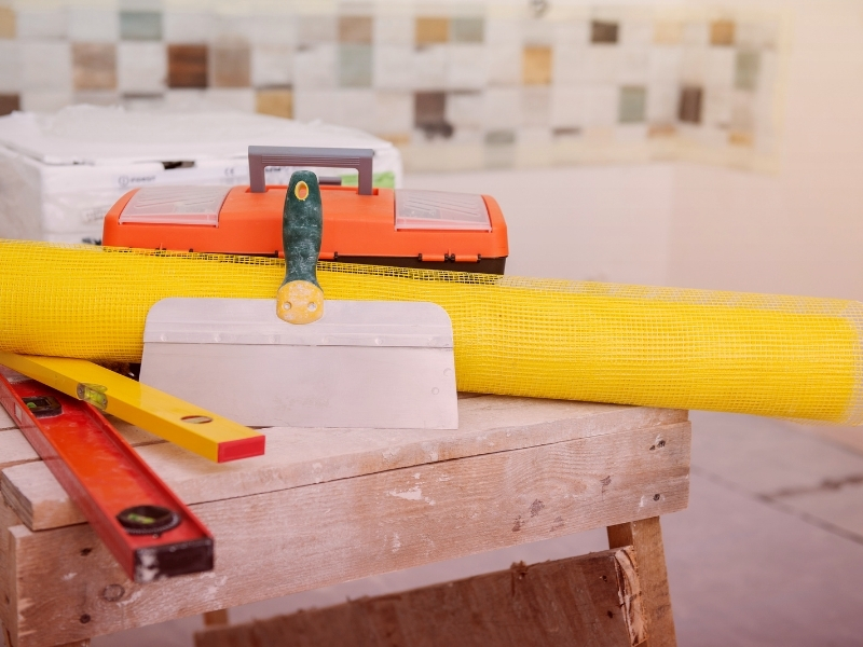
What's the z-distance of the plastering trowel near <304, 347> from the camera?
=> Around 1315mm.
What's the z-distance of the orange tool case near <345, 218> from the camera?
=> Around 1427mm.
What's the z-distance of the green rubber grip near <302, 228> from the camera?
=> Around 1362mm.
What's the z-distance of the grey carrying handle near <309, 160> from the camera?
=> Around 1467mm.
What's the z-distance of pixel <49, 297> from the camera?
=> Around 1373mm.
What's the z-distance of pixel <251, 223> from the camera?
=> Around 1426mm.
